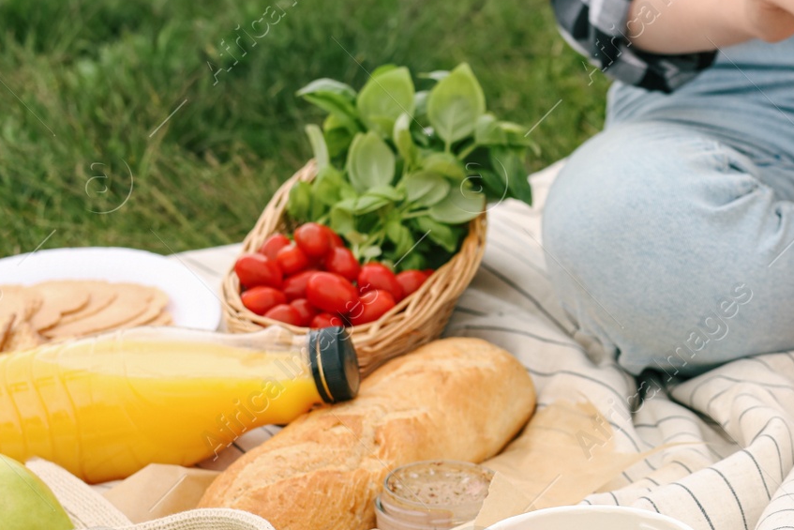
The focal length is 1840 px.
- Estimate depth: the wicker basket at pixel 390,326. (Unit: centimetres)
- Around 124.4 cm.
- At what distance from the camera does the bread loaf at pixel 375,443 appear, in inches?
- Around 45.0 in.
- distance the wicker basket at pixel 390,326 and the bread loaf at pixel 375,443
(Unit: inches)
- Around 4.9 in.
